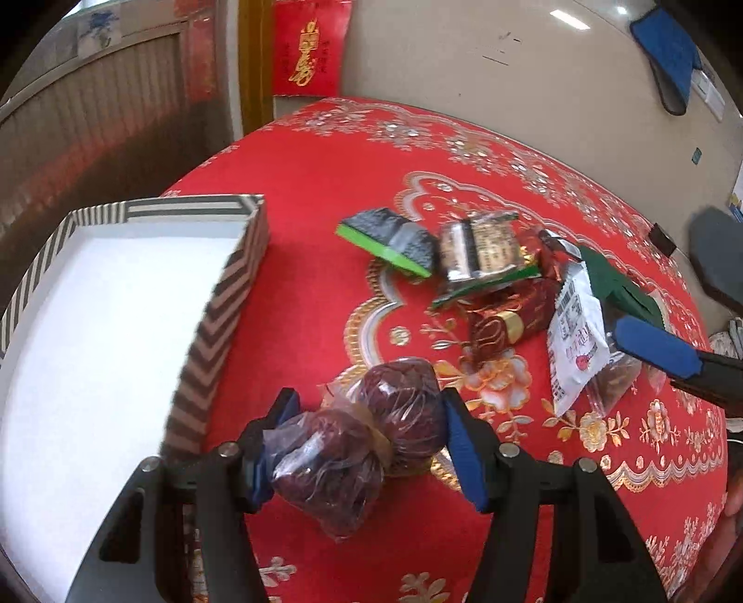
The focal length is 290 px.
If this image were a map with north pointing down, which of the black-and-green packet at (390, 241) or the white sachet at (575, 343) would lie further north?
The white sachet.

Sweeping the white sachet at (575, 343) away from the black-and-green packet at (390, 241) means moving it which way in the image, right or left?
Right.

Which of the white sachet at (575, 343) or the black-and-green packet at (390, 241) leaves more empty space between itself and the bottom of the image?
The black-and-green packet.

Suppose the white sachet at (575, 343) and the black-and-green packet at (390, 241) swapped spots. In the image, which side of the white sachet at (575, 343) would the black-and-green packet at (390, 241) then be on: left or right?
Right.

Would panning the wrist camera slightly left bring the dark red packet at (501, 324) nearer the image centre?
No.

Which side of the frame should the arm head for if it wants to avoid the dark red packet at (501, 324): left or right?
Left.

